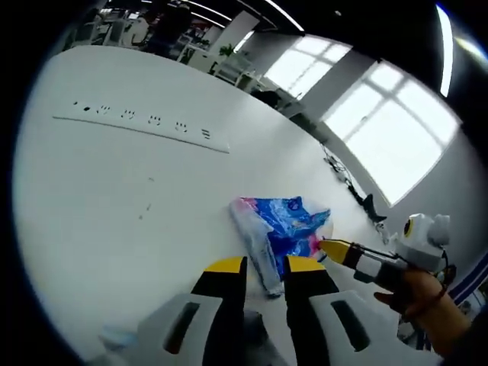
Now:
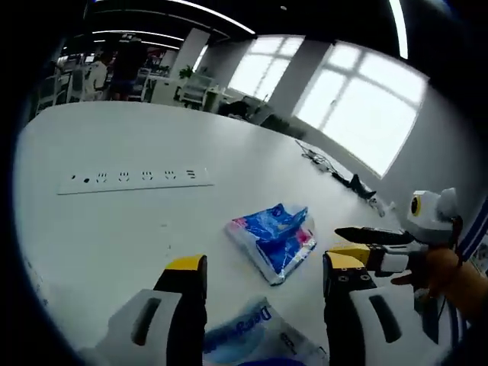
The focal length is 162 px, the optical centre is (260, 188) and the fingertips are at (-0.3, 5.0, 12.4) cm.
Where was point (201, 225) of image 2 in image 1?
[200, 193]
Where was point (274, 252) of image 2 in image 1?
[281, 254]
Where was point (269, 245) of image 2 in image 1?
[281, 242]
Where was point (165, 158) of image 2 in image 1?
[181, 112]
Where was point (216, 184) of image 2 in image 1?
[232, 155]
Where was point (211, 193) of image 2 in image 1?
[223, 161]
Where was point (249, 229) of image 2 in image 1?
[259, 215]
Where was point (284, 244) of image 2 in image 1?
[295, 246]
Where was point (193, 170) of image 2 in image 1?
[209, 131]
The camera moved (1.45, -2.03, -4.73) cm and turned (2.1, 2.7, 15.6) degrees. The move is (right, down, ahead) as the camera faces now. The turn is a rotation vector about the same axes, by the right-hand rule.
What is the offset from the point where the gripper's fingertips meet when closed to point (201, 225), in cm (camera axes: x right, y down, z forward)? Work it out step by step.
Same point in image 1: (200, 193)
Lens distortion: small
Without the rotation = (200, 193) rotated by (-2.1, -2.7, -15.6) degrees = (195, 216)
Shift in y = 216 - 225 = -9 px, too small to triangulate
Depth by eye ≈ 20.1 cm
Right of the camera ≈ -7.8 cm
Down from the camera ≈ 4.9 cm
From the fingertips = (right, down, depth) - fingertips = (-7.8, 4.9, 20.1) - (-0.3, 5.0, 12.4) = (-7.5, -0.1, 7.7) cm
Between the fingers? no
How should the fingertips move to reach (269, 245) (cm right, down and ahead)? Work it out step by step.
Same point in image 1: (281, 242)
Lens distortion: small
Without the rotation = (281, 242) rotated by (-2.1, -2.7, -15.6) degrees = (288, 242)
Shift in x = 288 - 269 = 19 px
Pixels from centre = 288 - 260 = 28 px
Depth = (focal length · move right - pixels from centre · move ahead) / shift = (162 · 1.45 - 28 · (-4.73)) / 19 = (234.9 - (-132.44)) / 19 = 367.34 / 19 = 19.3 cm
Right of the camera ≈ 1.1 cm
Down from the camera ≈ 7.0 cm
From the fingertips = (right, down, depth) - fingertips = (1.1, 7.0, 19.3) - (-0.3, 5.0, 12.4) = (1.4, 2.0, 6.9) cm
Between the fingers? no
